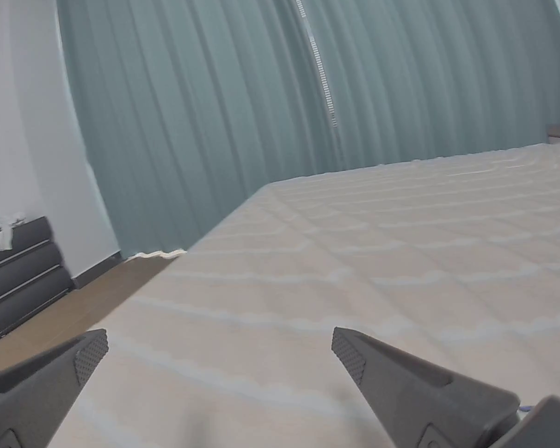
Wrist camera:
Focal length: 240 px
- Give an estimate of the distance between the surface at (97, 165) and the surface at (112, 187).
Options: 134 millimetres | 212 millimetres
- 212 millimetres
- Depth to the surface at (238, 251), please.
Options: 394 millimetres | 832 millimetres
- 394 millimetres
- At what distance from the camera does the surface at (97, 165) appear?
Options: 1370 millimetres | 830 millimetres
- 1370 millimetres
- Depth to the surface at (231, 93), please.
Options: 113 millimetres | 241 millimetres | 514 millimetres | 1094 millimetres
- 1094 millimetres
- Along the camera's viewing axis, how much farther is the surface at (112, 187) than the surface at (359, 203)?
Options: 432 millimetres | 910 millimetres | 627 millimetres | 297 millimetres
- 910 millimetres
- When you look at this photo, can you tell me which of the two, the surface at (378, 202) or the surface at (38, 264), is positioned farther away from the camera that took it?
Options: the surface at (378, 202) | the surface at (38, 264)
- the surface at (38, 264)
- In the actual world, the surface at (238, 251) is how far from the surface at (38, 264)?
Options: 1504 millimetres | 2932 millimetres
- 1504 millimetres
